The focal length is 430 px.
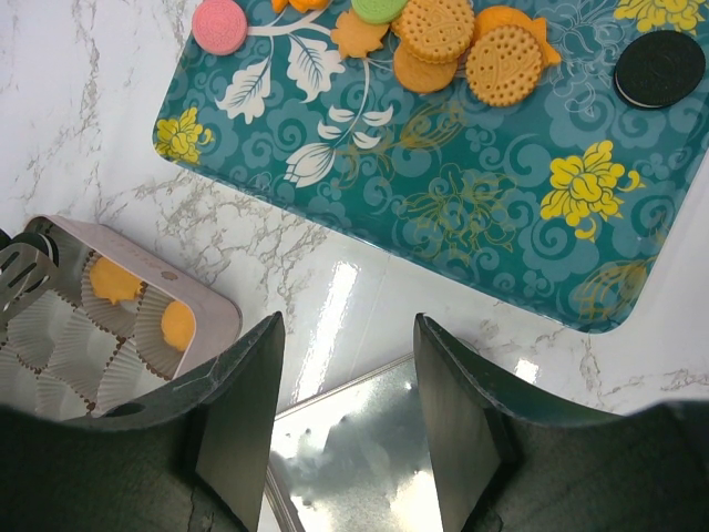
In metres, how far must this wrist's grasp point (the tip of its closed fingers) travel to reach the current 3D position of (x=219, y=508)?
0.077

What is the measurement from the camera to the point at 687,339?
0.259 metres

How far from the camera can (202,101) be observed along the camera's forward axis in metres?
0.362

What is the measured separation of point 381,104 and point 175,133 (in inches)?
7.09

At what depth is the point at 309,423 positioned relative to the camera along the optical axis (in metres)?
0.321

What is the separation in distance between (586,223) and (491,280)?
0.228 feet

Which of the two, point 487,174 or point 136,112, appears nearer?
point 487,174

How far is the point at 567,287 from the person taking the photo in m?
0.276

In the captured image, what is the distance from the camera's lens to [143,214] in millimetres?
377

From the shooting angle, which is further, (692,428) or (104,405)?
(104,405)

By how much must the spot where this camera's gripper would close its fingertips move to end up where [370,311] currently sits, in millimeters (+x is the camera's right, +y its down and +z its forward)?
(15, 12, 165)

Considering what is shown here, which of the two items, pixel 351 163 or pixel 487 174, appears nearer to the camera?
pixel 487 174

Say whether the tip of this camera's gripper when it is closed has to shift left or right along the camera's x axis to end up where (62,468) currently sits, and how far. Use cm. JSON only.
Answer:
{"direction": "left", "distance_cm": 2.7}

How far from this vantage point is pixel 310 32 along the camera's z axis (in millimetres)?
337

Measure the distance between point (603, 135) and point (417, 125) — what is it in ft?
0.396

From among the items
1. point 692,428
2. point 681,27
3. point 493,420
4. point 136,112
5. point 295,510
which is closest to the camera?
point 692,428

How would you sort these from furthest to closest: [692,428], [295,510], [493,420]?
1. [295,510]
2. [493,420]
3. [692,428]

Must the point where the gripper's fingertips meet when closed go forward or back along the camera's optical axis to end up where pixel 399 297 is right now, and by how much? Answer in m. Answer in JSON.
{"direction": "forward", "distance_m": 0.160}

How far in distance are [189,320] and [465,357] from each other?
0.273 meters

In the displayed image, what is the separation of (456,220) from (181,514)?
261mm

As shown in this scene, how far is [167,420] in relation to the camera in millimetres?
64

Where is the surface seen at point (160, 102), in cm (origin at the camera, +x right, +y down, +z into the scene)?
(-17.0, -14.5, 38.0)

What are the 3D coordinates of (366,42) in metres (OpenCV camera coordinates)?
(0.010, -0.161, 0.308)

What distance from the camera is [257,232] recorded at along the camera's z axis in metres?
0.345

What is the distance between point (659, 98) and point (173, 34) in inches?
14.97

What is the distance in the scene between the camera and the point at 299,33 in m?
0.340

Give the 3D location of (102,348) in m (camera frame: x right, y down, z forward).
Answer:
(-0.219, 0.072, 0.377)
